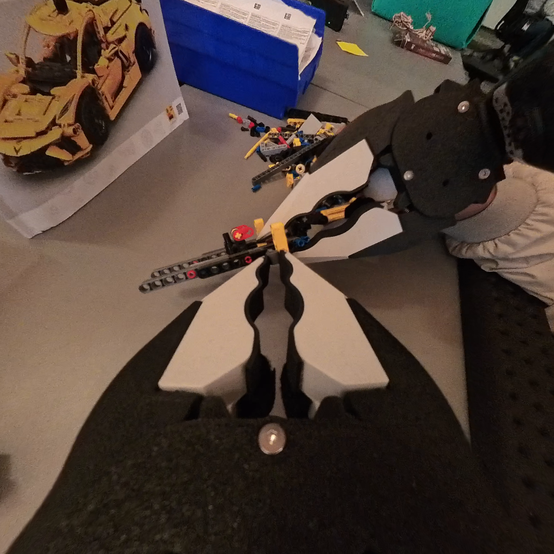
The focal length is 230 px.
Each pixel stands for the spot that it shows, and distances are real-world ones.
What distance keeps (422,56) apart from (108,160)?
1055mm

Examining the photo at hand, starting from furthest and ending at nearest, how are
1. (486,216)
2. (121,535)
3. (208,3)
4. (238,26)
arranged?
1. (208,3)
2. (238,26)
3. (486,216)
4. (121,535)

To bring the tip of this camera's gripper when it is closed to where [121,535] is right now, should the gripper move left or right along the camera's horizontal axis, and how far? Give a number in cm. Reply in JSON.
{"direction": "left", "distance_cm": 2.5}

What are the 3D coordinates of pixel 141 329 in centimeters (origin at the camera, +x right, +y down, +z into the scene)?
(-11.7, 4.5, 19.9)

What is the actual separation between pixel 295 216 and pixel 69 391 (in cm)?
20.9

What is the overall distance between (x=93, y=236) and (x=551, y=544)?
445 mm

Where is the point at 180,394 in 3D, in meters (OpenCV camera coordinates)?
(-0.026, 0.031, 0.062)

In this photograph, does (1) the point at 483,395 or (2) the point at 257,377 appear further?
(1) the point at 483,395

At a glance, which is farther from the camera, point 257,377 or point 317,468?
point 257,377

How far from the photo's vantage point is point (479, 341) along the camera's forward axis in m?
0.244

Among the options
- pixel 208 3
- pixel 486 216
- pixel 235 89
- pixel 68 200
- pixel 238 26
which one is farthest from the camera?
pixel 208 3

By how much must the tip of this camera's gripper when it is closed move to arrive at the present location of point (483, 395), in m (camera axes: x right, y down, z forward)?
(0.192, 0.125, 0.064)

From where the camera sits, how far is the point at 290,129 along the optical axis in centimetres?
38.4

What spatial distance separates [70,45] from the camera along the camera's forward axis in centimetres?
19.2

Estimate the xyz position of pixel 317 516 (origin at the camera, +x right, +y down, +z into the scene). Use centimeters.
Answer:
(0.7, 4.1, 4.0)

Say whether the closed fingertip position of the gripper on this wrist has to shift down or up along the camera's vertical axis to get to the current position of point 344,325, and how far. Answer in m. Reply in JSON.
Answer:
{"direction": "down", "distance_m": 0.032}

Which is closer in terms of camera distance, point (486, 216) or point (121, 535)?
point (121, 535)

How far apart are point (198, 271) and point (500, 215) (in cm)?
31.6

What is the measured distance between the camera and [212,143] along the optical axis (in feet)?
1.115

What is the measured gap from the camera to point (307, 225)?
0.600 ft

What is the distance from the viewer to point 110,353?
0.612 ft

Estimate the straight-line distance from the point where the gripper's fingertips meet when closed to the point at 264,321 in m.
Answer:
0.093

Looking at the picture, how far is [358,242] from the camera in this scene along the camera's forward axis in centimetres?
16.9

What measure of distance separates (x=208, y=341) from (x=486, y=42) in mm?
6319

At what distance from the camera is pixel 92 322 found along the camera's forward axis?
195mm

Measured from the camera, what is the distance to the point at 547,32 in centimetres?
296.5

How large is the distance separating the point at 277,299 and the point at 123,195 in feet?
0.691
